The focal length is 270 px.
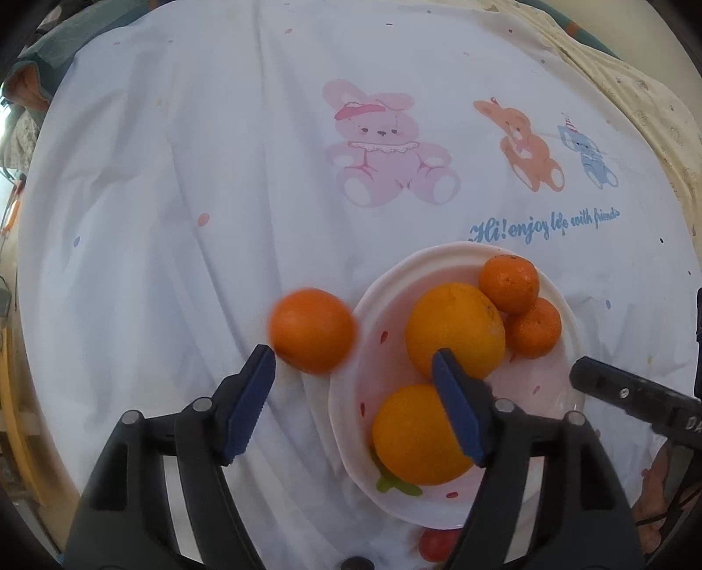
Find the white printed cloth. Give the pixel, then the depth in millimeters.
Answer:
(219, 176), 177 millimeters

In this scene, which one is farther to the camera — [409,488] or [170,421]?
[409,488]

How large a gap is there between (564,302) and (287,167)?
9.57 inches

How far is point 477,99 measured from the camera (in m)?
0.25

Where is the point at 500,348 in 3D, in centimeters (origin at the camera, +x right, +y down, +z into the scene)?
(8.5, 3.8, 13.5)

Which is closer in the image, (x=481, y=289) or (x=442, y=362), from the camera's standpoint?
(x=442, y=362)

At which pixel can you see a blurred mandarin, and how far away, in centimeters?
(312, 335), 12.8 centimeters

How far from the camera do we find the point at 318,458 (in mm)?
133

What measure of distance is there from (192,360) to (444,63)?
42.5 cm

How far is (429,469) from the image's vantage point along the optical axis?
10.5cm

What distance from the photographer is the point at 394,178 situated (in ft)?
0.67

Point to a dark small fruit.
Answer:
[356, 563]

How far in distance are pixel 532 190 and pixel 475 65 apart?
0.780 ft

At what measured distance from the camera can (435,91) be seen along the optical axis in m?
0.24

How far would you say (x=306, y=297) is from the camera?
0.455ft

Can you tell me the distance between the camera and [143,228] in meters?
0.15

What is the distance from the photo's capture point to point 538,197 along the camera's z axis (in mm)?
215

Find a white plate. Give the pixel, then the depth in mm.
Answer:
(565, 407), 145 mm

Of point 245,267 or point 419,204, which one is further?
point 419,204

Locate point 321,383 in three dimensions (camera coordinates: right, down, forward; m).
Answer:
(-0.018, 0.060, 0.151)

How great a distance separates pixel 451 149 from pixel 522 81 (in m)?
0.29
